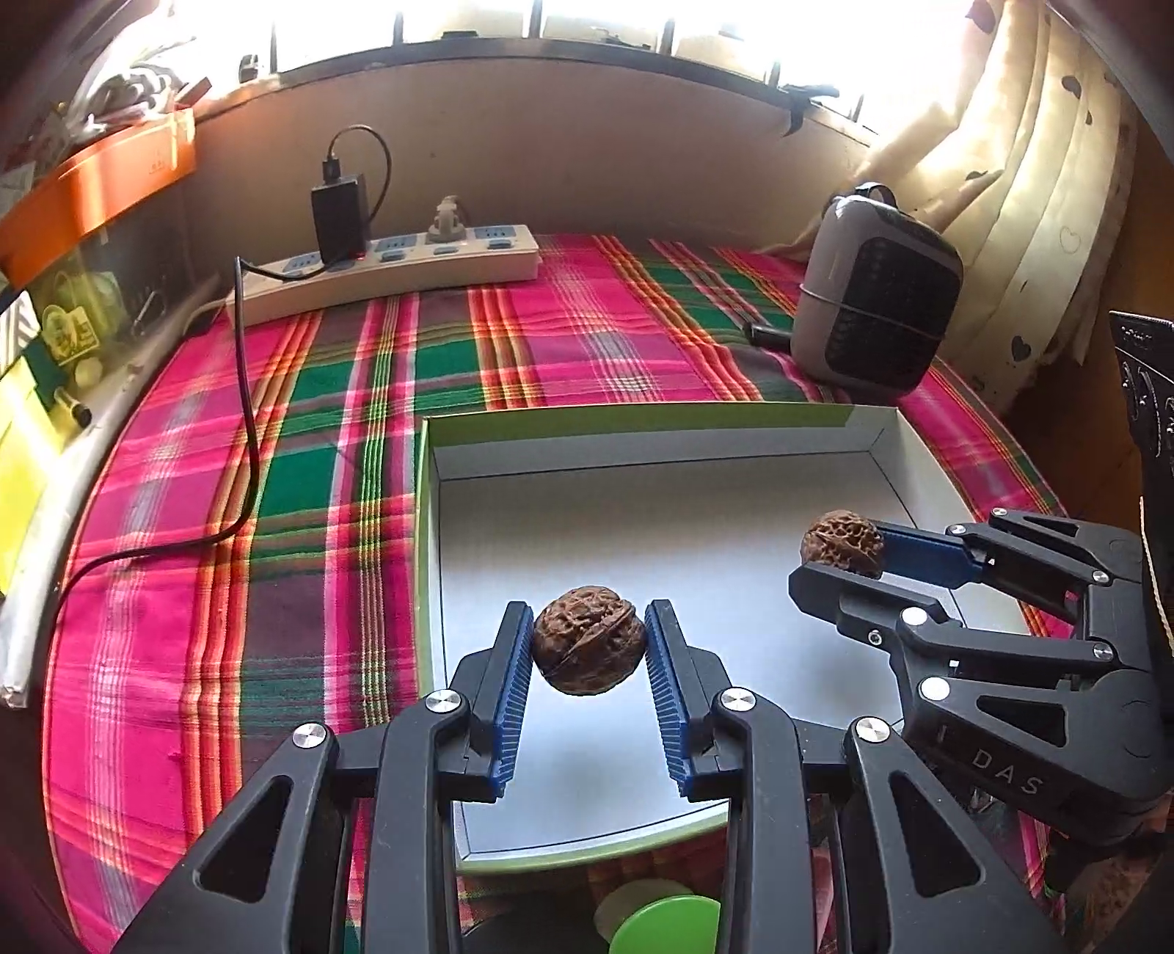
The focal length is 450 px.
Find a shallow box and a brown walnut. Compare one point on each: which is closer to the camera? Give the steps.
Shallow box: pixel (632, 441), depth ≈ 18.6 cm
Brown walnut: pixel (589, 650), depth ≈ 10.5 cm
Comparison: 10.5 < 18.6
Closer: brown walnut
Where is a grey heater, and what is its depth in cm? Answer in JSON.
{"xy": [874, 309], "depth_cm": 22.1}
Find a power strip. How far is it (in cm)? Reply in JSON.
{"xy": [389, 268], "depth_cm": 27.5}
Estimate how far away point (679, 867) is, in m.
0.102
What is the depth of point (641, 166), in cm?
39.0
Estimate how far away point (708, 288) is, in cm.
35.2
